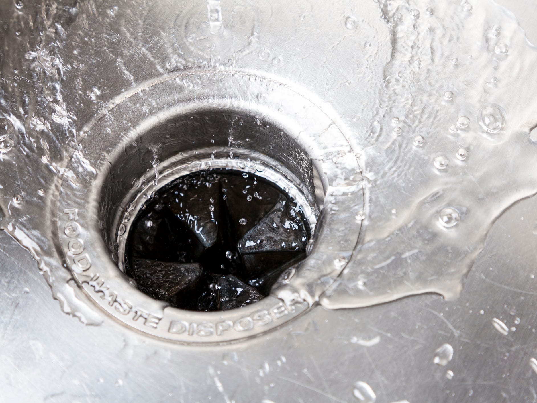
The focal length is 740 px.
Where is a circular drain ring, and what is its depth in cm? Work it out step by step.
Pixel: (178, 103)
Edges: (60, 241), (356, 162)
Size in the image = √((356 - 60)² + (241 - 162)²) = 306 px
True size ≈ 11.2 cm
Depth = focal length · true size / size in the image = 740 · 11.2 / 306 = 27.1 cm
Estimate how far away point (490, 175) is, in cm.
27.6
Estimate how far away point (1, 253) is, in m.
0.259
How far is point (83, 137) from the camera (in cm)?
27.7
